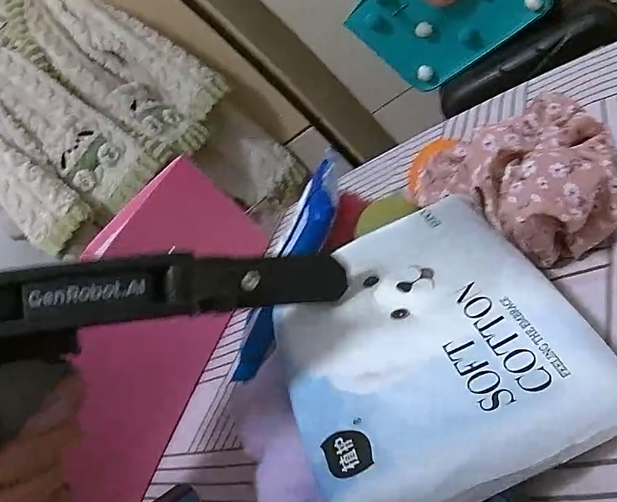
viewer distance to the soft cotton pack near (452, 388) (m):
0.151
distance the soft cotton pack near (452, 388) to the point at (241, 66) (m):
1.310
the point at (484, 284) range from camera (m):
0.179
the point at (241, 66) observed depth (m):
1.344
